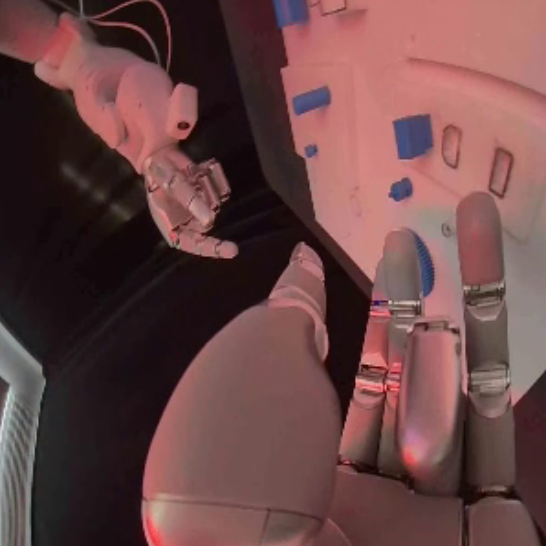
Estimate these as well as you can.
Question: Where along the depth axis is point column 339, row 77, counting from the camera?
Answer: 0.205 m

Question: Is point column 191, row 118 more in the foreground than point column 537, row 251? Yes or no?
Answer: no

Question: How far does point column 341, row 88 lie from the point of view of this shot?
Answer: 0.209 m

Question: Looking at this photo, is point column 541, row 283 or point column 180, row 316 farther from where the picture was taken?
Answer: point column 180, row 316

Question: distance from camera to point column 513, row 121?
Answer: 0.080 m

Question: For the log: distance between point column 339, row 77 and point column 191, row 118?
Answer: 0.213 m

Question: Determine the distance from point column 341, row 88 to point column 180, row 316.
Answer: 0.803 m

